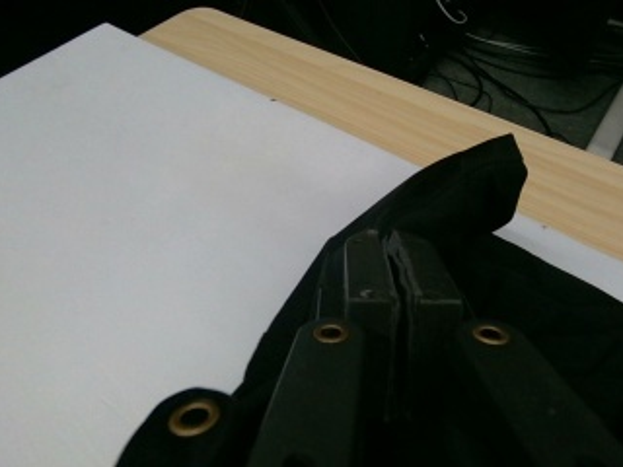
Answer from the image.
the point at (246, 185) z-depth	10.4 inches
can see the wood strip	yes
